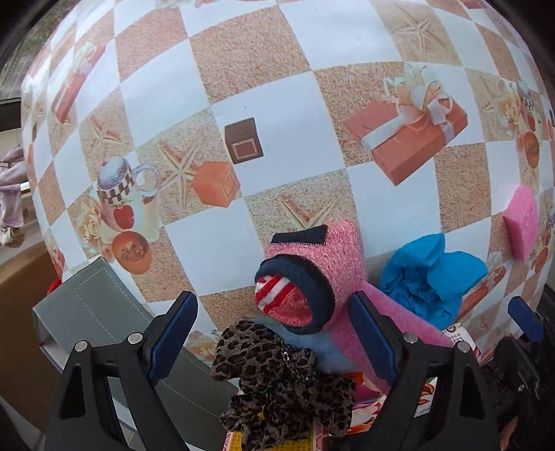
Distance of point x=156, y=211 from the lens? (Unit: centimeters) Roughly 14.1 centimeters.
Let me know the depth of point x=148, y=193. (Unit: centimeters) 13.6 centimeters or so.
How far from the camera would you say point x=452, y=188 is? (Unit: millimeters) I'd say 110 millimeters.
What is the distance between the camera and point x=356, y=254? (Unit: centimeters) Depth: 11.7 centimeters.
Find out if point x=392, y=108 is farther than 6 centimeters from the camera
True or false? true
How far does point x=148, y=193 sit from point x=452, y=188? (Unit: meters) Roughly 0.222 meters in a straight line.
